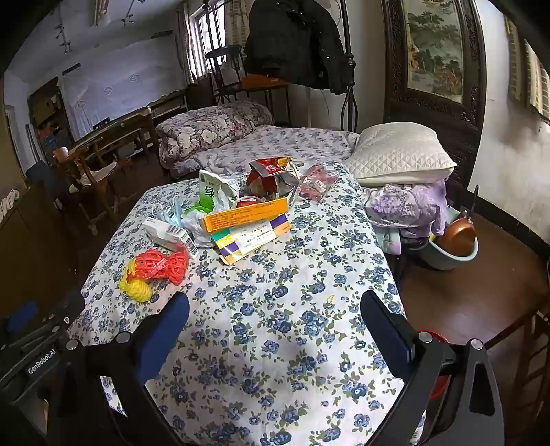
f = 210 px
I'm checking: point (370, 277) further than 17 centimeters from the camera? yes
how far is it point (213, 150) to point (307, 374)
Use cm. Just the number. 120.6
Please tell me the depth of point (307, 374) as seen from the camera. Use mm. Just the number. 158
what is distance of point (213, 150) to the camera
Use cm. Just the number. 112.3
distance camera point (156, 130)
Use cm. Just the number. 125.0
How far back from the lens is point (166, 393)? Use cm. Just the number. 14.5
